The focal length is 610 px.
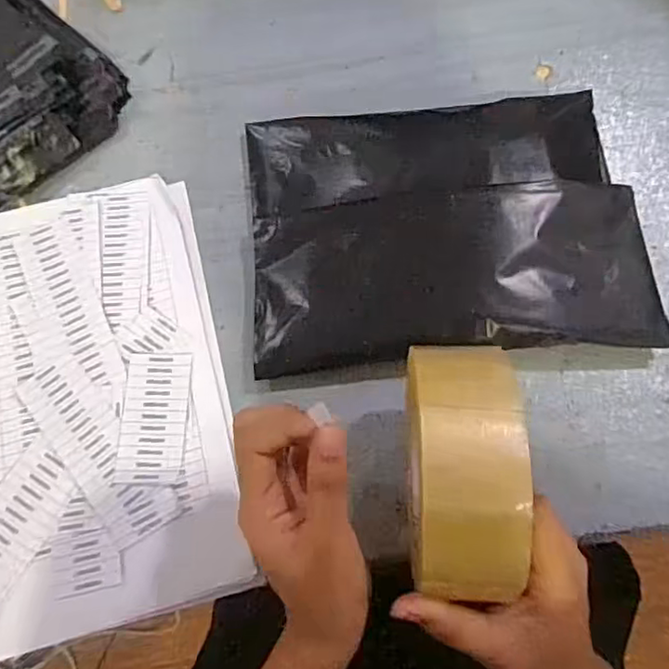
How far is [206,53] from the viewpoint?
0.509 meters

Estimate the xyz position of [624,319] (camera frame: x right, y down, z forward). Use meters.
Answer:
(0.191, -0.012, 0.403)

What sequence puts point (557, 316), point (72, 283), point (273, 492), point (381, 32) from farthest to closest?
point (381, 32)
point (72, 283)
point (557, 316)
point (273, 492)

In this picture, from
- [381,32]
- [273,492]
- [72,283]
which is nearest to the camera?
[273,492]

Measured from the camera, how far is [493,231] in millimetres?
413

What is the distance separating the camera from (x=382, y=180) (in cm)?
43.9

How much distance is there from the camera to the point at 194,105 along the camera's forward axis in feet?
1.631

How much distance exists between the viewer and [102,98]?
1.564ft

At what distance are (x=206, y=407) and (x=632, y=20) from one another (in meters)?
0.473

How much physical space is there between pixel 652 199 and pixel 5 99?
0.498m

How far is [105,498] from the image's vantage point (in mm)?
409

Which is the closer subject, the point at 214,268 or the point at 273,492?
the point at 273,492

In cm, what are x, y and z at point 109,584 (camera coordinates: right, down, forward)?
(-14.3, 15.6, 39.8)

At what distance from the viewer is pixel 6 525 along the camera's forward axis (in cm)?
40.8

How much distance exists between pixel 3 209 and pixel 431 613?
412 millimetres

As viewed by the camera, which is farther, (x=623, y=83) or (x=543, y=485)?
(x=623, y=83)

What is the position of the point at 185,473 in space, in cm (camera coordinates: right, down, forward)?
(-9.9, 9.0, 41.2)

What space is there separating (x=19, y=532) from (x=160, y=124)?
322mm

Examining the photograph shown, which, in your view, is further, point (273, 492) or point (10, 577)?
point (10, 577)

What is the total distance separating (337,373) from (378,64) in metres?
0.264

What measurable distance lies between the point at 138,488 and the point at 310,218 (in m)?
0.219

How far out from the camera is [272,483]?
295mm

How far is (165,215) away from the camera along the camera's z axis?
463 millimetres
